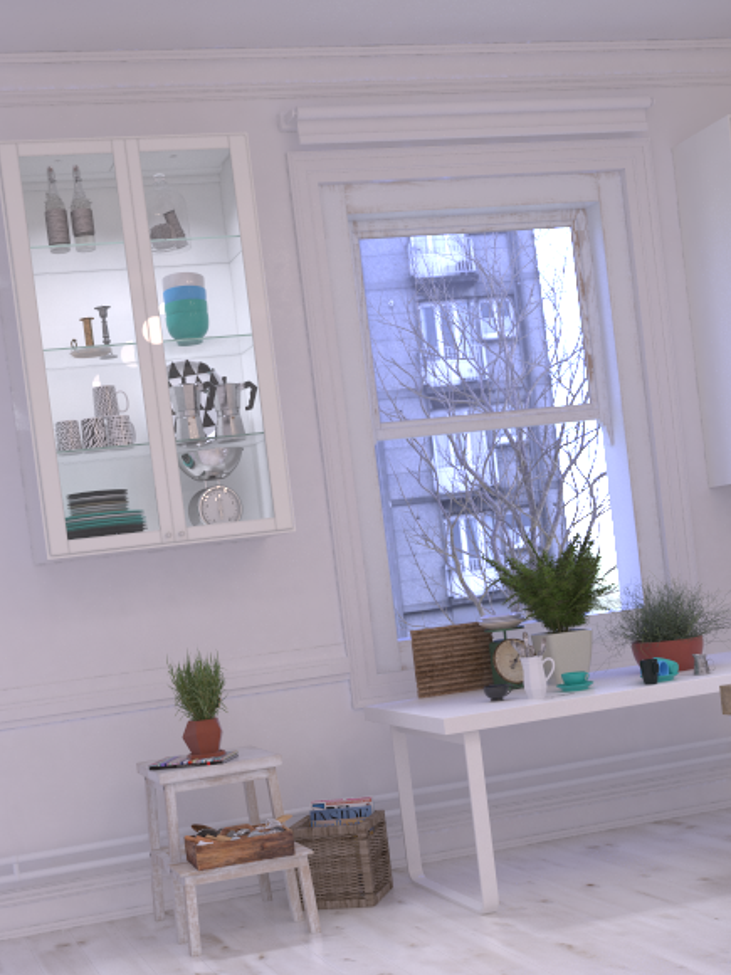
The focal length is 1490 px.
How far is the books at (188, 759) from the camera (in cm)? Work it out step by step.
Edge pixels: (149, 766), (238, 754)
Physical size ≈ 28.8 cm
Size in pixels = sqrt((238 - 149)^2 + (766 - 754)^2) = 90 px
Distance from the camera = focal length * physical size / size in pixels = 1490 * 28.8 / 90 = 476.8 cm
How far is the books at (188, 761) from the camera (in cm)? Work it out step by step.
Edge pixels: (149, 766), (238, 755)
Physical size ≈ 28.7 cm
Size in pixels = sqrt((238 - 149)^2 + (766 - 755)^2) = 90 px
Distance from the camera = focal length * physical size / size in pixels = 1490 * 28.7 / 90 = 475.1 cm
